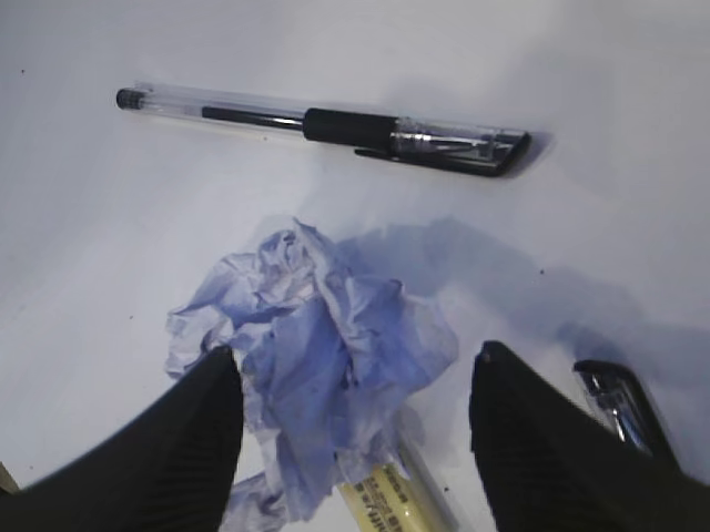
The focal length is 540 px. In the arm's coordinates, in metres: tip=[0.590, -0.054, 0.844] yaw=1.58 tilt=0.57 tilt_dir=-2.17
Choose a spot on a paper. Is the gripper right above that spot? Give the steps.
Paper: at (322, 343)
Going straight down, the gripper lands at: (366, 349)
Error right in the image ~ -0.011 m
Error up in the image ~ 0.001 m
Image right, in the arm's axes = (cos(yaw), sin(yaw)) = (cos(1.58), sin(1.58)) = (-0.009, 1.000)
Image up, in the arm's axes = (-sin(yaw), cos(yaw)) = (-1.000, -0.009)
Move = error right * image right + error up * image up = -0.011 * (-0.009, 1.000) + 0.001 * (-1.000, -0.009) = (-0.001, -0.011) m
Target = tip + move = (0.590, -0.054) + (-0.001, -0.011) = (0.589, -0.065) m
Distance to move = sqrt((-0.001)**2 + (-0.011)**2) = 0.011 m
Lined up (within 0.02 m)? 0.011 < 0.02, so yes
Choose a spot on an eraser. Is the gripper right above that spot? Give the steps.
Eraser: at (388, 499)
Going straight down, the gripper lands at: (366, 349)
Error right in the image ~ -0.005 m (as if seen from straight overhead; perspective puts the point's pixel right of the landing spot)
Error up in the image ~ -0.053 m
Image right, in the arm's axes = (cos(yaw), sin(yaw)) = (cos(1.58), sin(1.58)) = (-0.009, 1.000)
Image up, in the arm's axes = (-sin(yaw), cos(yaw)) = (-1.000, -0.009)
Move = error right * image right + error up * image up = -0.005 * (-0.009, 1.000) + (-0.053) * (-1.000, -0.009) = (0.053, -0.005) m
Target = tip + move = (0.590, -0.054) + (0.053, -0.005) = (0.643, -0.059) m
Distance to move = sqrt(0.053**2 + (-0.005)**2) = 0.053 m
Lined up (within 0.02 m)? 0.053 >= 0.02, so no
